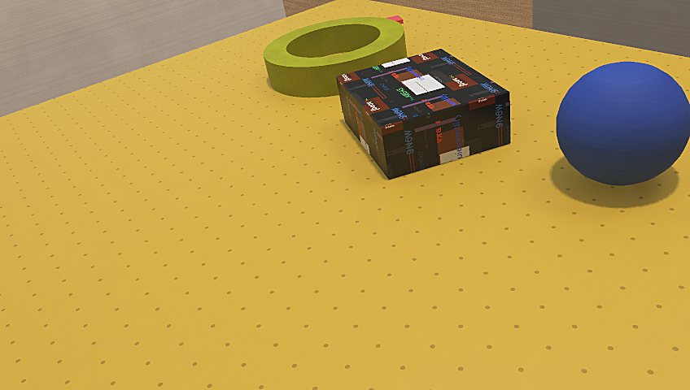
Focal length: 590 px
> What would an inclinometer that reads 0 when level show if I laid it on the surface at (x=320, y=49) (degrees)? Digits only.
90
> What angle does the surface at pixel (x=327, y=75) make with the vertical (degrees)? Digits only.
0
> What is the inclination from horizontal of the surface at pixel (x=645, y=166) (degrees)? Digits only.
75
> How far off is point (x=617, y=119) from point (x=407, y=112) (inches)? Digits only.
4
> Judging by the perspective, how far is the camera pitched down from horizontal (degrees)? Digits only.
32
